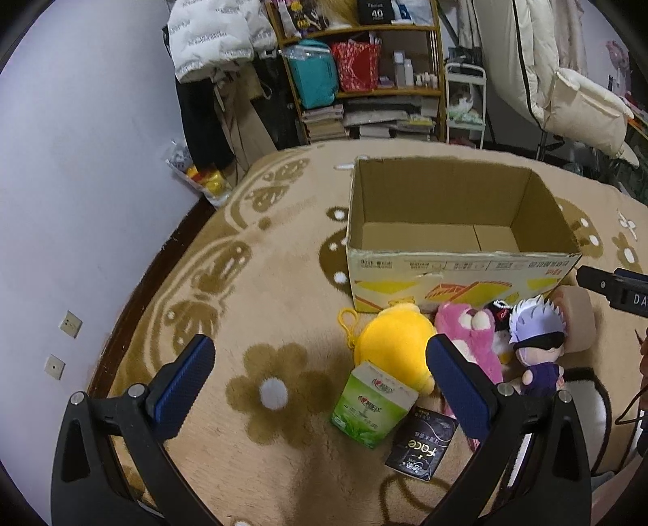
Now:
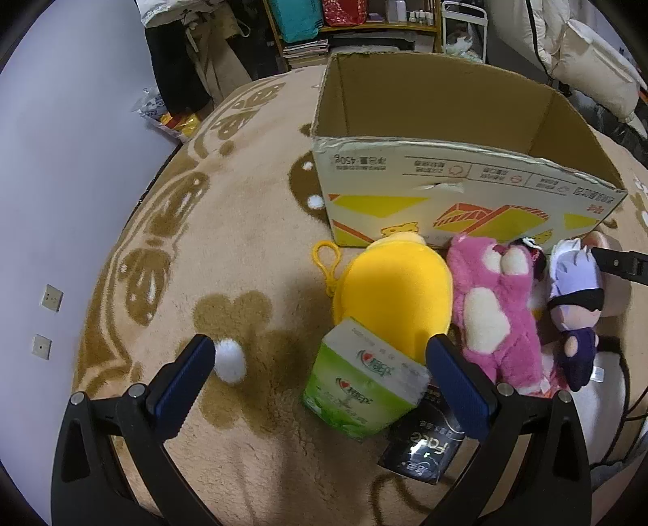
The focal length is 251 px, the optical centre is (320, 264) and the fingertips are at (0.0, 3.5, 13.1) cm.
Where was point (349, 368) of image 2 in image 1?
[367, 388]
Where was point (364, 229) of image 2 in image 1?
[376, 301]
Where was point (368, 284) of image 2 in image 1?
[379, 338]
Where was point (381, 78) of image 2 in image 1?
[392, 178]
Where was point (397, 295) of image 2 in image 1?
[398, 345]
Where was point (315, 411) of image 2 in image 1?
[340, 426]
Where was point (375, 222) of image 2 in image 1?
[384, 297]
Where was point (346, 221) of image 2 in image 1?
[364, 296]
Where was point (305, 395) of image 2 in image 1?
[334, 414]
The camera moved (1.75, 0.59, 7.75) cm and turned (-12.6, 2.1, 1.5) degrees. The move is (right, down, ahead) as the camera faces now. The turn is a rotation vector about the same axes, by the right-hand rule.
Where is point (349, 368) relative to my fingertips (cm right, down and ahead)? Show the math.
Same point in image 1: (367, 388)
Lens distortion: too large to triangulate
Estimated depth ≈ 10.2 cm
Right of the camera ≈ 1.3 cm
Down from the camera ≈ 4.6 cm
From the fingertips = (right, down, depth) - fingertips = (1.3, 4.6, 10.2) - (0.0, 3.5, 13.1) = (1.3, 1.1, -2.9) cm
Between the fingers? maybe
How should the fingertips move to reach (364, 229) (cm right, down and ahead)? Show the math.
Same point in image 1: (376, 301)
Lens distortion: too large to triangulate
Estimated depth ≈ 17.5 cm
Right of the camera = (x - centre x) * depth / focal length = (364 - 320) * 17.5 / 251 = 3.1 cm
Down from the camera = (y - centre y) * depth / focal length = (229 - 264) * 17.5 / 251 = -2.4 cm
From the fingertips = (right, down, depth) - fingertips = (3.1, -2.4, 17.5) - (0.0, 3.5, 13.1) = (3.1, -5.9, 4.4) cm
Between the fingers? no
